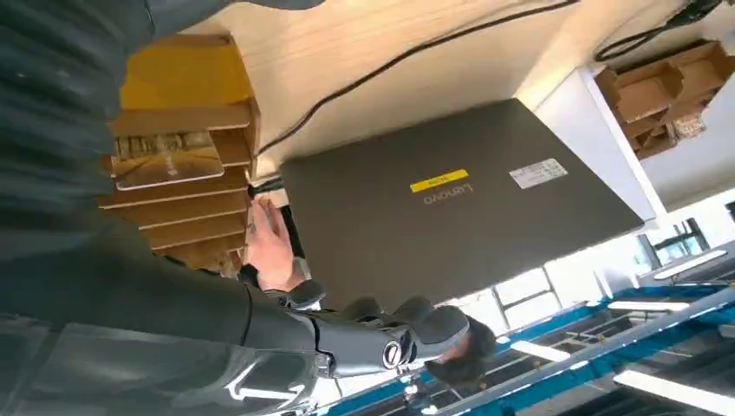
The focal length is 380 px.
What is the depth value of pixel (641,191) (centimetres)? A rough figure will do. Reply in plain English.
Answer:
The camera sees pixel (641,191) at a depth of 50 cm.
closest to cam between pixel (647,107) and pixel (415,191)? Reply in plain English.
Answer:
Between pixel (647,107) and pixel (415,191), the one more in the foreground is pixel (415,191).
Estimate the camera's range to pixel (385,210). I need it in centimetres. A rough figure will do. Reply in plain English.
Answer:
The depth of pixel (385,210) is 44 cm.
